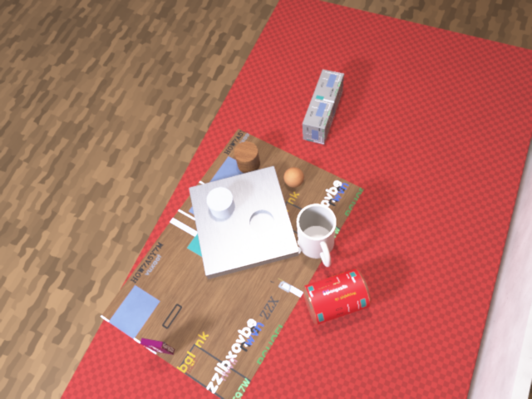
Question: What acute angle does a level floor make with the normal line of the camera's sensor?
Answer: 64°

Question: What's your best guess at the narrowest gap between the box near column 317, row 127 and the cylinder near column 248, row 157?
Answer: 109 mm

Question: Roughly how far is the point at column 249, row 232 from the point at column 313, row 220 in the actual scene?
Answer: 131 mm

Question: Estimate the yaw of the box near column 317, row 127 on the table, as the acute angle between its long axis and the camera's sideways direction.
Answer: 71°

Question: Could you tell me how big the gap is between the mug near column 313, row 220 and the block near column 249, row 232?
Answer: 6 mm

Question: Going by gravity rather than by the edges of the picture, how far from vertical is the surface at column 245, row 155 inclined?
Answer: 90°

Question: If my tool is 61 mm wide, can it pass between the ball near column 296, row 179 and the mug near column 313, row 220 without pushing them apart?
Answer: yep

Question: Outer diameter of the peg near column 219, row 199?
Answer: 52 mm

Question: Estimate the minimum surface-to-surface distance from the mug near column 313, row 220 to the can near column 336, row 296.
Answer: 19 mm

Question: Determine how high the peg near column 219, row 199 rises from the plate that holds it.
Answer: 38 mm

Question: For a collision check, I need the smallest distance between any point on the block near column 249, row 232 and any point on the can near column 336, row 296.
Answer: 74 mm

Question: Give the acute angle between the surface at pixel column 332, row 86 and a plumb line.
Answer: 90°

